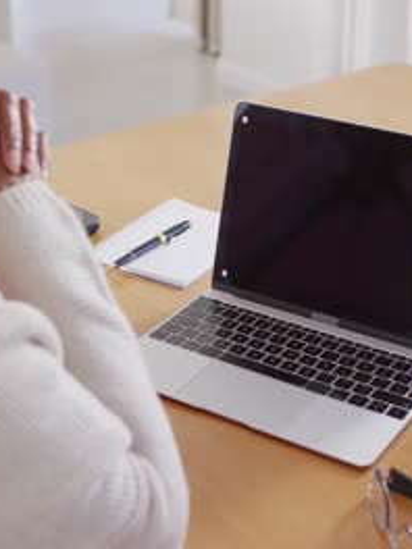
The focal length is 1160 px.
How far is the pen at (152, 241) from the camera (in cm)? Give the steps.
Opposite edges: (113, 267), (191, 222)
Actual size across the line of sight ≈ 10.8 cm
Size in the image = √((191 - 113)² + (267 - 222)²) = 90 px
Depth = focal length · actual size / size in the image = 1160 · 10.8 / 90 = 139.2 cm
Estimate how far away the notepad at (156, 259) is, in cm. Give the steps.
Opposite edges: (107, 237), (211, 269)
Actual size across the line of sight ≈ 13.1 cm
Size in the image = √((211 - 107)² + (269 - 237)²) = 109 px
Depth = focal length · actual size / size in the image = 1160 · 13.1 / 109 = 139.4 cm
